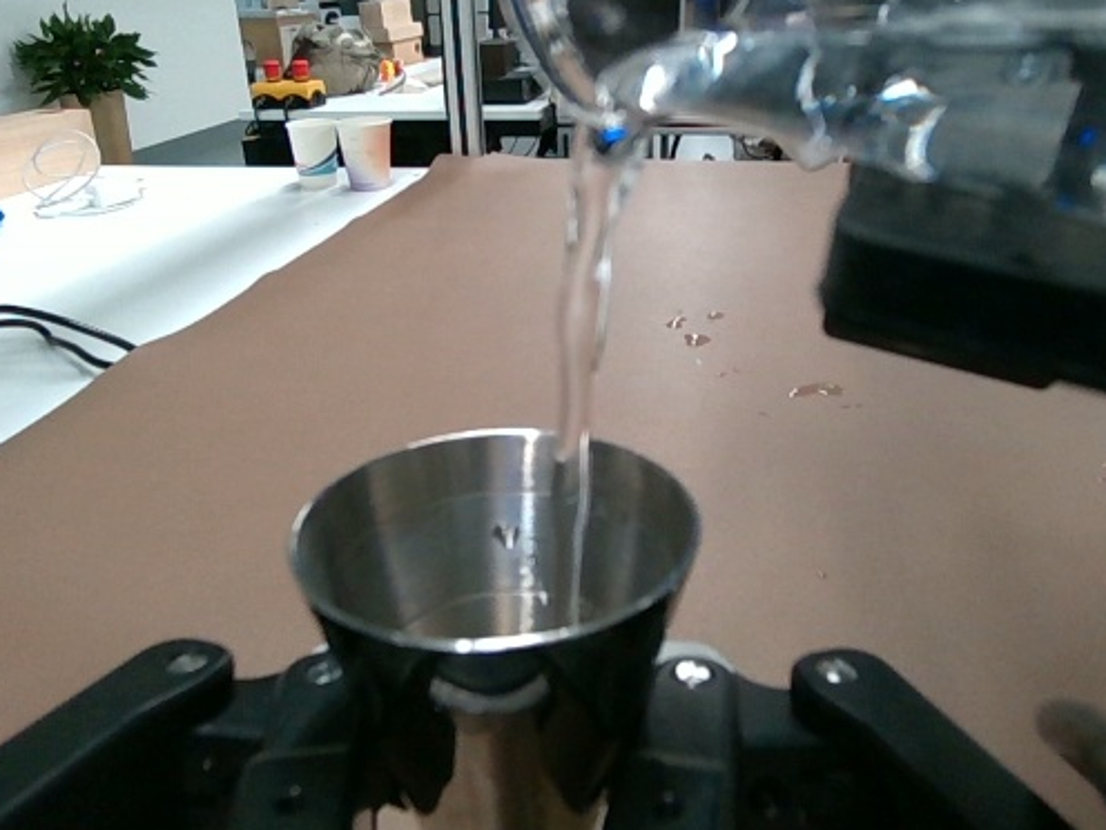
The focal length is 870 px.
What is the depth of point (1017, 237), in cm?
13.3
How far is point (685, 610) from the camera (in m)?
0.353
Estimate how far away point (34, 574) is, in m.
0.385
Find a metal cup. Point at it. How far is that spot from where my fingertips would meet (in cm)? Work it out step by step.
Where the fingertips would meet: pixel (530, 635), depth ≈ 16.4 cm
Metal cup: pixel (500, 672), depth ≈ 9.3 cm
Ahead = object depth - fingertip depth = 9.3 - 16.4 = -7.1 cm
Right of the fingertips ≈ 0.1 cm
Down from the fingertips ≈ -2.3 cm
Distance = sqrt(ahead^2 + right^2 + down^2) = sqrt((-7.1)^2 + 0.1^2 + (-2.3)^2) = 7.5 cm
